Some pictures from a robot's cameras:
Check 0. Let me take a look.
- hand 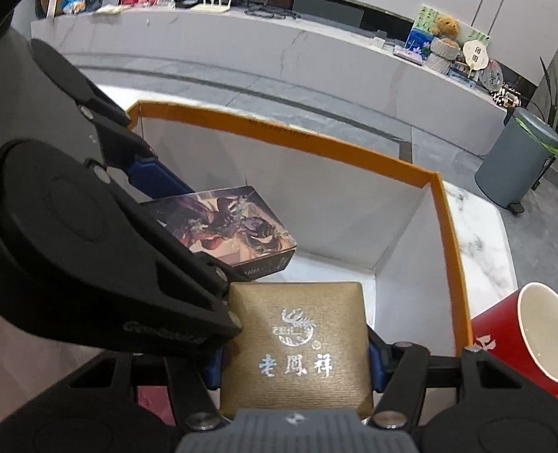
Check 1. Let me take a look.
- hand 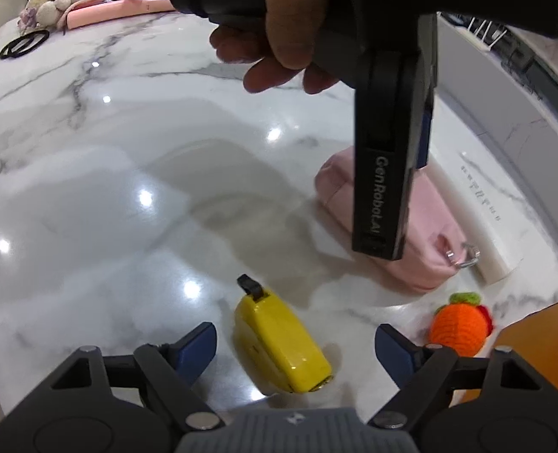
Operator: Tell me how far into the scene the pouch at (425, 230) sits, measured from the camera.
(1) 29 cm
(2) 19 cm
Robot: (2) 19 cm
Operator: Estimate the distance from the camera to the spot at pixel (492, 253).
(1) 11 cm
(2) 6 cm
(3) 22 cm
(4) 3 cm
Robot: (3) 22 cm
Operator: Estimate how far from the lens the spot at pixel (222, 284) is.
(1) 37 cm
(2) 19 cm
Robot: (2) 19 cm
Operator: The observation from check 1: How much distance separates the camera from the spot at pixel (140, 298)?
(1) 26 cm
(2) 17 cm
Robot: (2) 17 cm
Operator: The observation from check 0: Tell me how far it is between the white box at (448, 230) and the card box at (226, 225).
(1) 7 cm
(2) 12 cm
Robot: (2) 12 cm
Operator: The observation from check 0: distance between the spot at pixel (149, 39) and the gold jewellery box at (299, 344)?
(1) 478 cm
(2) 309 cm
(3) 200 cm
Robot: (3) 200 cm
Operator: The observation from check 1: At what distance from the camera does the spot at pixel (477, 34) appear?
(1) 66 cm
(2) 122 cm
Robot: (2) 122 cm
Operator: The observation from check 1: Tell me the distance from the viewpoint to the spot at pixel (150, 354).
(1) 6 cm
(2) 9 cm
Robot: (2) 9 cm
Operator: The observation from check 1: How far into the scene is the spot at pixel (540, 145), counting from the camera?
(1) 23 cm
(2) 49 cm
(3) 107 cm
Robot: (3) 107 cm
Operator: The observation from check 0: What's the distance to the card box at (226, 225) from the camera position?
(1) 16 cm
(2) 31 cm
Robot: (1) 16 cm
